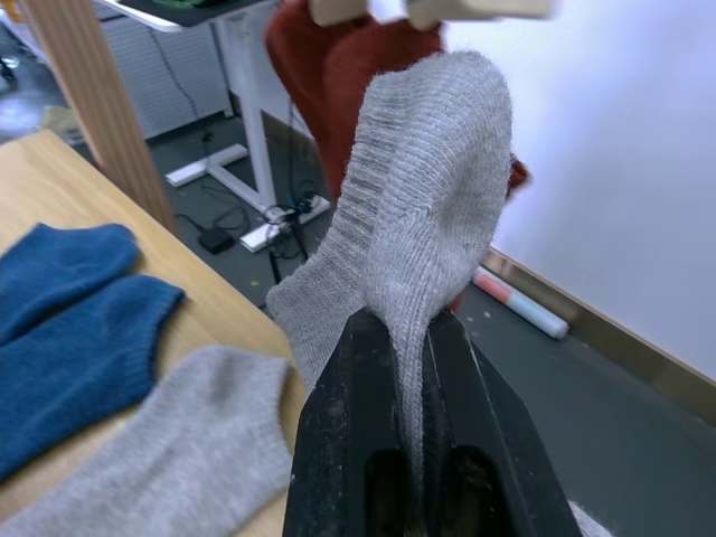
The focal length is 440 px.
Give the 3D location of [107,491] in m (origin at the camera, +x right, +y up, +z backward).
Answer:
(-0.120, -0.106, -0.204)

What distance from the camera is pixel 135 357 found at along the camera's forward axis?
253 mm

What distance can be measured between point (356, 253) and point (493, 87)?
49 millimetres

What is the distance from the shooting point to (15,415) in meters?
0.23

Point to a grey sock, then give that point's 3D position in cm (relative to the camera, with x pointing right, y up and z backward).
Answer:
(420,212), at (1.2, 1.1, -8.7)

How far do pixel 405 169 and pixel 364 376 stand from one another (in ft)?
0.15

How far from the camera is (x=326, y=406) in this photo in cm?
6.5

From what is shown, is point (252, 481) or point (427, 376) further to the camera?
point (252, 481)

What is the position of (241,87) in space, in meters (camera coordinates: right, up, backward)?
(-0.298, 0.448, -1.078)

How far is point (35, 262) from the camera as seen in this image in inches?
12.34

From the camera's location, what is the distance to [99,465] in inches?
8.39

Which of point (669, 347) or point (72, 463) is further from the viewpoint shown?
point (669, 347)

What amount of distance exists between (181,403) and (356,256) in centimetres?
17.6

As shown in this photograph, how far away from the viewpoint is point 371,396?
64mm

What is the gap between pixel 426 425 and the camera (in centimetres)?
6.7

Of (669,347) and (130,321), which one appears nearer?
(130,321)

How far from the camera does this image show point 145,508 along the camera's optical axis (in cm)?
19.8

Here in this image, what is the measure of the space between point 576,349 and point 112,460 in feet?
3.36
